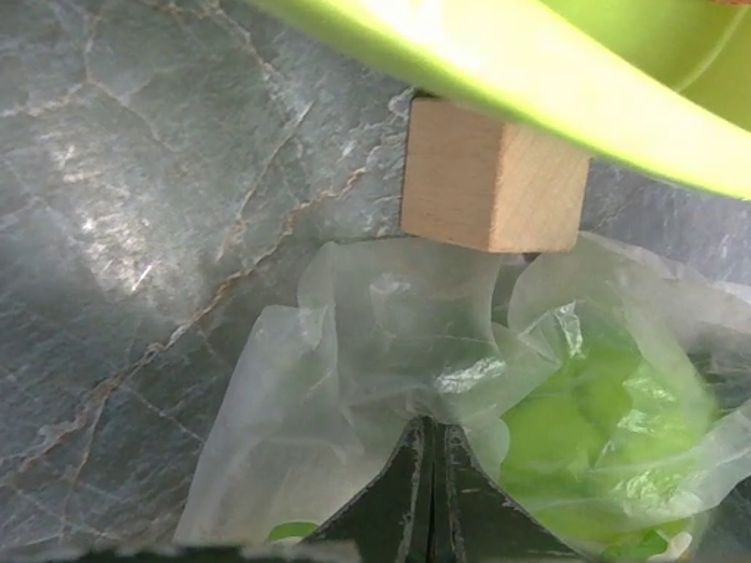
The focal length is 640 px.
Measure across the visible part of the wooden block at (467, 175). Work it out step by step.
True size ≈ 4.1 cm
Edges: (405, 163), (582, 199)
Size in pixels = √((582 − 405)² + (199 − 163)²) = 181 px
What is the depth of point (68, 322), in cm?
10.6
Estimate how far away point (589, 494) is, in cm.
15.8
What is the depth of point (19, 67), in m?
0.09
